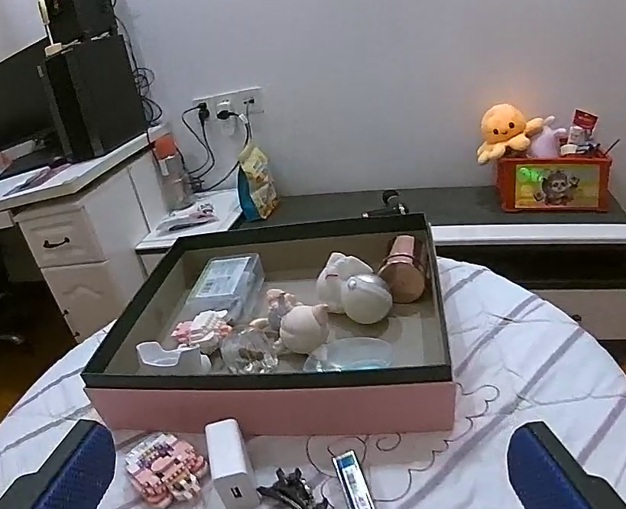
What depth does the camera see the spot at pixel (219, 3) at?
about 53.0 inches
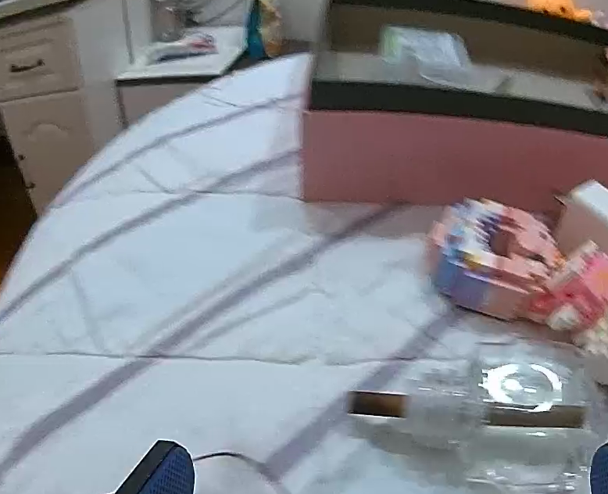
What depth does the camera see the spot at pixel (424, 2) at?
about 14.3 inches
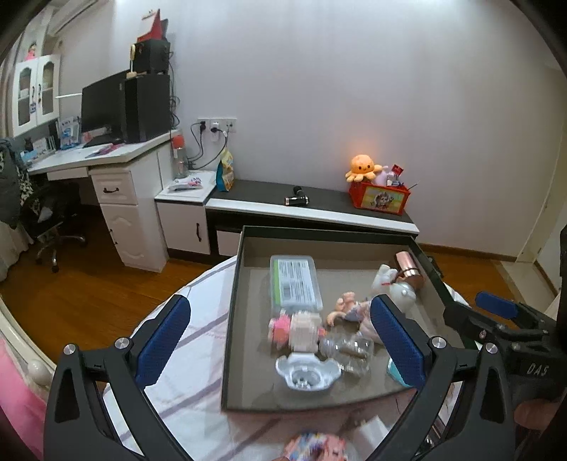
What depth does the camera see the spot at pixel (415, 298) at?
about 9.3 inches
